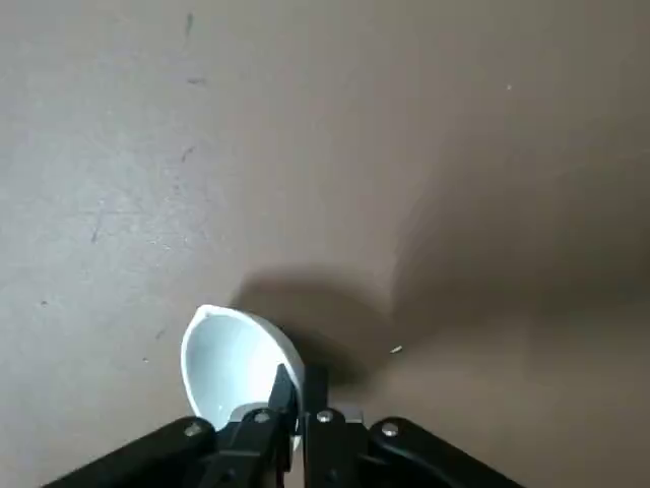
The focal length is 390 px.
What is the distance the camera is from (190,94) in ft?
0.485

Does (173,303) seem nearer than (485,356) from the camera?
No

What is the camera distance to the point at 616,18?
0.371 ft

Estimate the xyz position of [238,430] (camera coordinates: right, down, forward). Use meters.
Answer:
(-0.023, 0.048, 0.103)

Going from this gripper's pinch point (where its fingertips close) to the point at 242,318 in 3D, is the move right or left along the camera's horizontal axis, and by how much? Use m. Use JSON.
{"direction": "left", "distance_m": 0.026}

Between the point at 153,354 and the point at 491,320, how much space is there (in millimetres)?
158

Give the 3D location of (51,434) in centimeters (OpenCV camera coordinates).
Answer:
(-16.4, 11.3, 23.3)

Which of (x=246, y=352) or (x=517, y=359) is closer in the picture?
(x=517, y=359)

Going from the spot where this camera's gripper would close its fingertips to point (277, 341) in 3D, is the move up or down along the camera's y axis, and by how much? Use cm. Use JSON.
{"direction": "up", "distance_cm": 1.8}

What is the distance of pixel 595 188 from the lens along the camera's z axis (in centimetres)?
12.8

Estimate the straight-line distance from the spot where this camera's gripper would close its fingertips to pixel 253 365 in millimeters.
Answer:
31

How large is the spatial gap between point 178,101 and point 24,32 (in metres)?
0.068

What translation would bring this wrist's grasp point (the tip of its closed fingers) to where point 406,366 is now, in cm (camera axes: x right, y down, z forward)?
(4.2, -0.4, 1.0)

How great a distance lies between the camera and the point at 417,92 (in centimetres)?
13.1

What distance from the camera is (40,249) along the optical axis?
18.9cm

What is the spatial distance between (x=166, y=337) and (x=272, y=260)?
2.83 inches

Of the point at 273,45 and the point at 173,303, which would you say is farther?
the point at 173,303

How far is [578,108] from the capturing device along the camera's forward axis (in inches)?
4.81

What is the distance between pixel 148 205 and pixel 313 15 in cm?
10.0

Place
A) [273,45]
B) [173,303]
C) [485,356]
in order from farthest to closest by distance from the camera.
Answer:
[173,303], [485,356], [273,45]

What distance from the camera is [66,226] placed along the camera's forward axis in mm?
181

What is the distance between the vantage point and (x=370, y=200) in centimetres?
14.6

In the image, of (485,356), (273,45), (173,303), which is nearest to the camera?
(273,45)

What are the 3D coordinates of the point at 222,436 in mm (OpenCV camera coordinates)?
(-28, 52, 106)

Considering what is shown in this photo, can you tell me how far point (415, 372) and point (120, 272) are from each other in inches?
5.56

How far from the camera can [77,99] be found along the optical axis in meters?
0.159

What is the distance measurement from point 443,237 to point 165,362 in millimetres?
146
